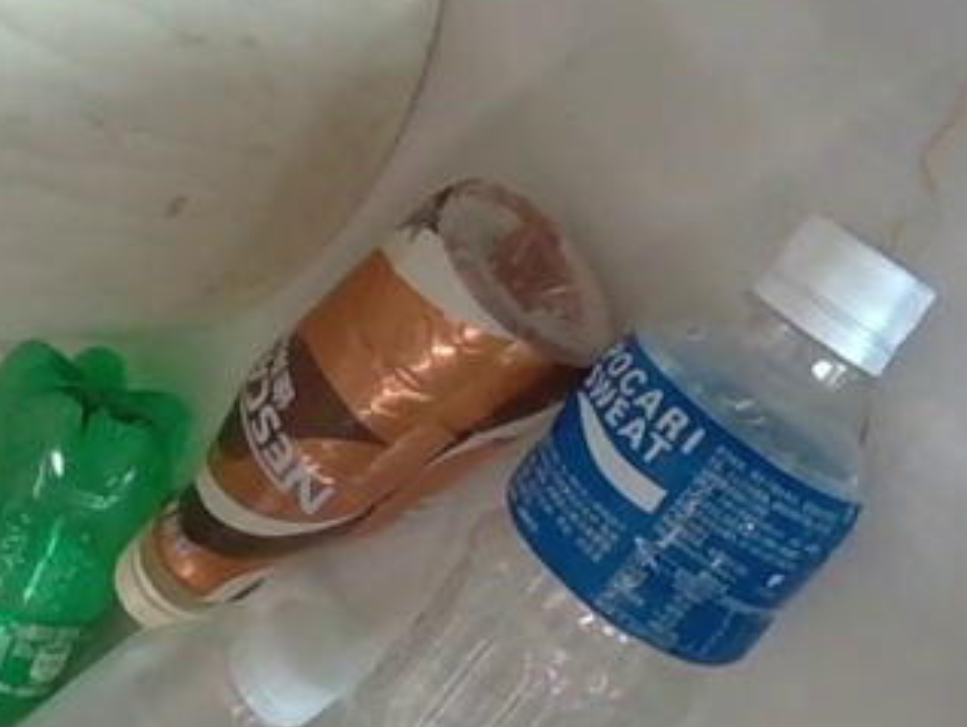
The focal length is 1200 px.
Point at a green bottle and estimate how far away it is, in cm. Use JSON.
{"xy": [4, 594], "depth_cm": 34.4}
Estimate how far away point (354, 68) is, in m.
0.300
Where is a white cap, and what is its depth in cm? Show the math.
Position in the image: (834, 287)
Opposite edges: (783, 249), (904, 336)
Size in pixels = sqrt((904 - 783)^2 + (336 - 249)^2) = 149 px
Physical size ≈ 2.9 cm
Depth = focal length * physical size / size in pixels = 1200 * 2.9 / 149 = 23.4 cm
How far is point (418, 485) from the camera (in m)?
0.287
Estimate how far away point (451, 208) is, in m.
0.263
